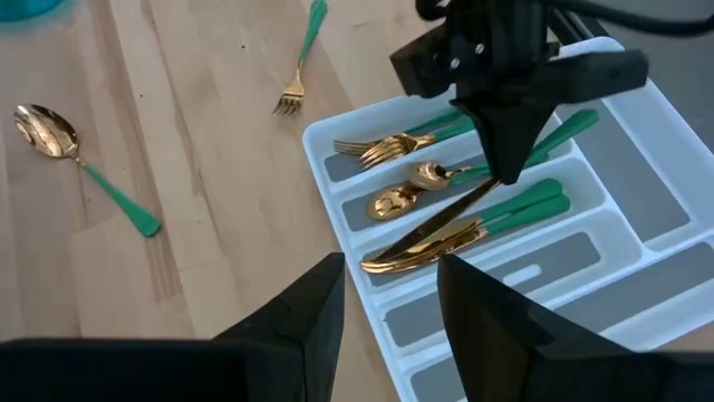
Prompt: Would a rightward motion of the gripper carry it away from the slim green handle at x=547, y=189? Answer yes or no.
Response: No.

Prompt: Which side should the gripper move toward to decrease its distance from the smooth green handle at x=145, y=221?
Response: left

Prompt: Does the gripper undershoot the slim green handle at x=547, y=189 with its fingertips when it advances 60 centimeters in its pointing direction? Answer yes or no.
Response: No.

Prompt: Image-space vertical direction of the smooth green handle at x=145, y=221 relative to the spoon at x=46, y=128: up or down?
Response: down

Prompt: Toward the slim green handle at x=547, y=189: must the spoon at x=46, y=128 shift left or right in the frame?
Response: right

